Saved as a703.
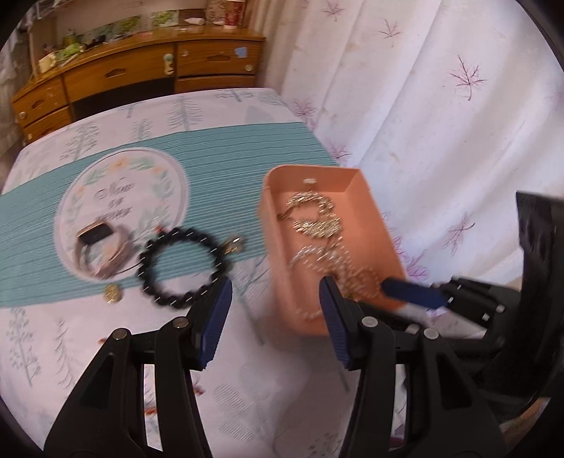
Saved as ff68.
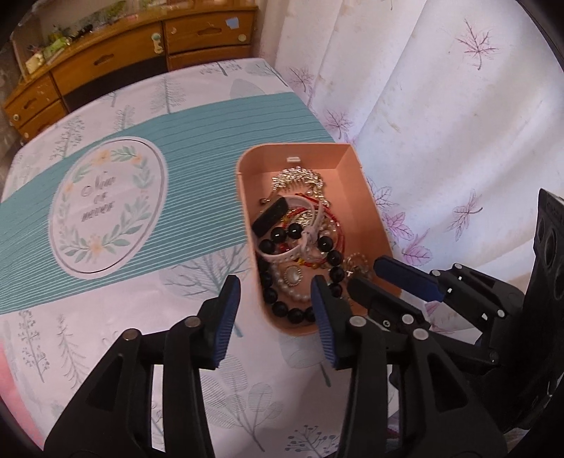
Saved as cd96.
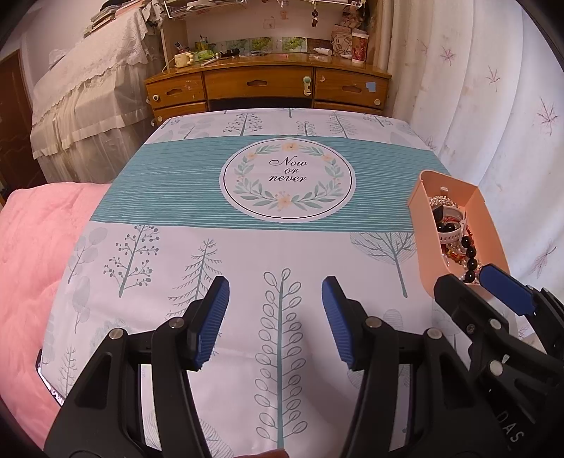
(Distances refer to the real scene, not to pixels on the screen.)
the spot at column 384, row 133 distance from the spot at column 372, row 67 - 75.0 cm
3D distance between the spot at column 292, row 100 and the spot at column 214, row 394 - 101.3 cm
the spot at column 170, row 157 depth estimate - 36.2 cm
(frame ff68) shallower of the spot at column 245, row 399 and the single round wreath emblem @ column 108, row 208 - the spot at column 245, row 399
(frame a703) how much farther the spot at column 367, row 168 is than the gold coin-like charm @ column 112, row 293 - 24.0 cm
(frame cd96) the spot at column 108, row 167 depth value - 106.1 cm
